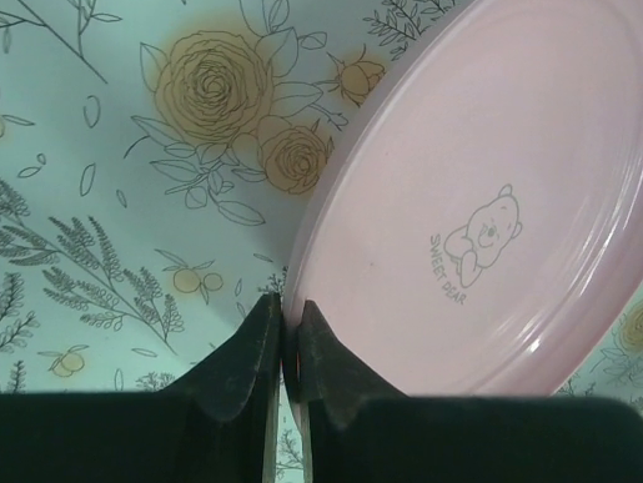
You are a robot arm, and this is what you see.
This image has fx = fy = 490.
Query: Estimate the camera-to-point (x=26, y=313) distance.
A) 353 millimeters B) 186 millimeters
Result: B)
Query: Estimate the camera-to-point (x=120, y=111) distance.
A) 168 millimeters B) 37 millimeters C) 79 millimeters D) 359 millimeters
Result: A)
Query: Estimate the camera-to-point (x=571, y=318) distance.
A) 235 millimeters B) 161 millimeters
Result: A)
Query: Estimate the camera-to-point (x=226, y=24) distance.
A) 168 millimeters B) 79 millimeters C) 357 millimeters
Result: A)
